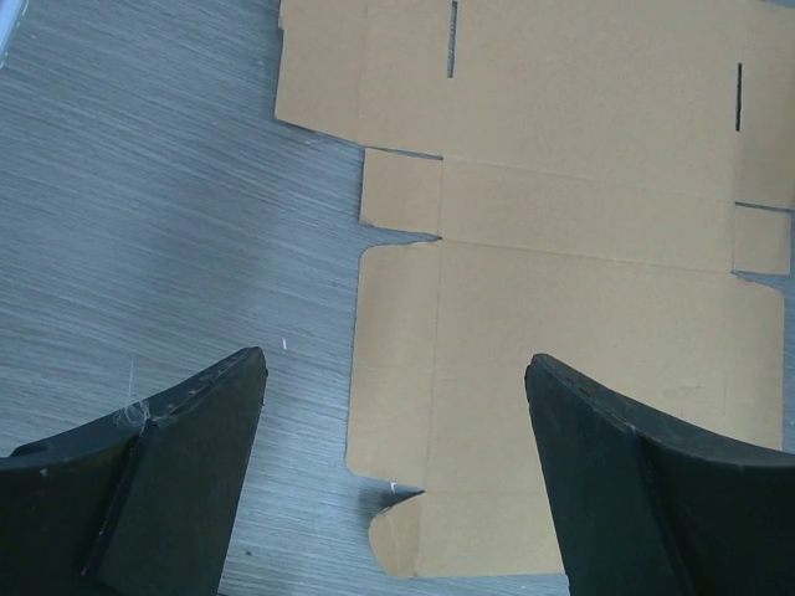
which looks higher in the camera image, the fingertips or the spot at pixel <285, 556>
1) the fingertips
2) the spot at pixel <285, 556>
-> 1
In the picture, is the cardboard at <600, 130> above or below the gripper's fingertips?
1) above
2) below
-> 1
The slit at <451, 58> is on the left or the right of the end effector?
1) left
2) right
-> 2
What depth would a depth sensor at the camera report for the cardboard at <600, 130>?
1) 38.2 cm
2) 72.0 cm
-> 1
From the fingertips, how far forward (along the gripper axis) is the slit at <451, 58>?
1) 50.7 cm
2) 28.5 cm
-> 2
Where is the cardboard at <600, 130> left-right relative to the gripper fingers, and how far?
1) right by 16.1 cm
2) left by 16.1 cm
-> 1
